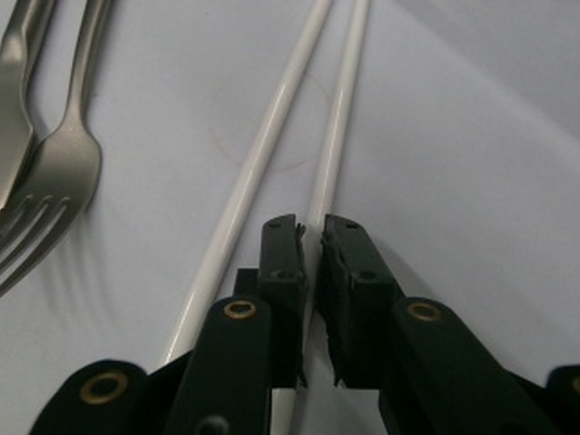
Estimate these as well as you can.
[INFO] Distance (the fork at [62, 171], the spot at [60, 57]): 4.5 centimetres.
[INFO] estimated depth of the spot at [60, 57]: 13.1 centimetres.
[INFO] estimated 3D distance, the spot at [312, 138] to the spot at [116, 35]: 7.8 centimetres.
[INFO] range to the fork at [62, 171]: 11.6 centimetres.
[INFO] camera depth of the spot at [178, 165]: 11.8 centimetres.
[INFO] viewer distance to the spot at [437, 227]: 11.1 centimetres.
